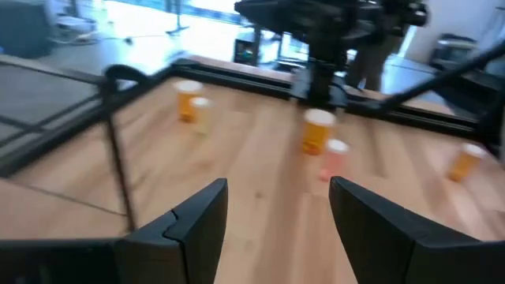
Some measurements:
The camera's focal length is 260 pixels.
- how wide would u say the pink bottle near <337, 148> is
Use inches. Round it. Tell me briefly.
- About 1 in across.
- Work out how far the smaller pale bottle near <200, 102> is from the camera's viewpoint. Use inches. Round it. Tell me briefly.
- About 16 in.
